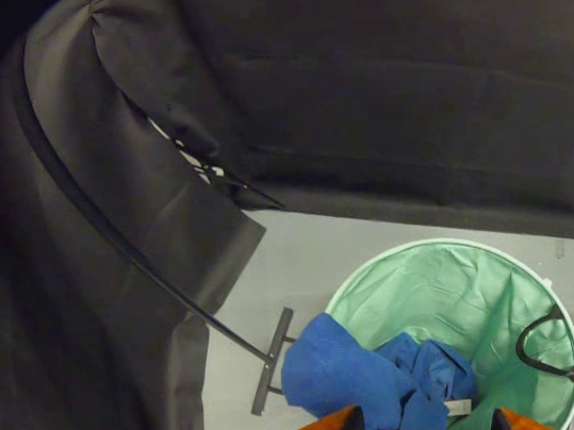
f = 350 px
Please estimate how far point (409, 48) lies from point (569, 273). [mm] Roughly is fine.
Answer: 847 mm
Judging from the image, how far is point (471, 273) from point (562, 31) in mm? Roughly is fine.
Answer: 519 mm
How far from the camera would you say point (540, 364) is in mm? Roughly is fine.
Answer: 295 mm
